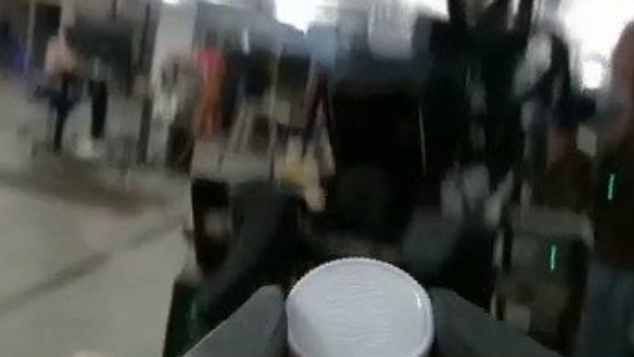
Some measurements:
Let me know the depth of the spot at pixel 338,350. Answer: 0.3 feet
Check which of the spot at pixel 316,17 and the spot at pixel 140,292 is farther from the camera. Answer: the spot at pixel 316,17
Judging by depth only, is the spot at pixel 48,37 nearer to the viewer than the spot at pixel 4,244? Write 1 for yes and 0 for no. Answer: 0
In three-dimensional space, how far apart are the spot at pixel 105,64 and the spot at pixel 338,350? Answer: 18.2 feet
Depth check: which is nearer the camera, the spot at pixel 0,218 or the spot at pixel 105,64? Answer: the spot at pixel 0,218
